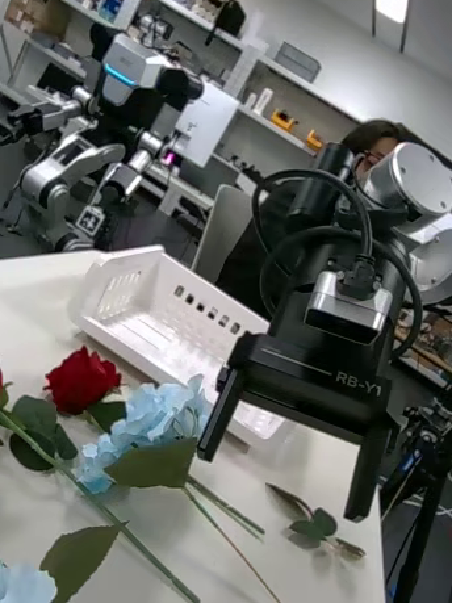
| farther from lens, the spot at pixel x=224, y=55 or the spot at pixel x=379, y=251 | The spot at pixel x=224, y=55. |
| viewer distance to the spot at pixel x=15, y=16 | 6.1 m. |
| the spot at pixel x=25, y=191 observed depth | 2.1 m. |
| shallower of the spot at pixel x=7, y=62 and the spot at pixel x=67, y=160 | The spot at pixel x=67, y=160. |
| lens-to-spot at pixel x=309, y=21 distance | 5.8 m. |
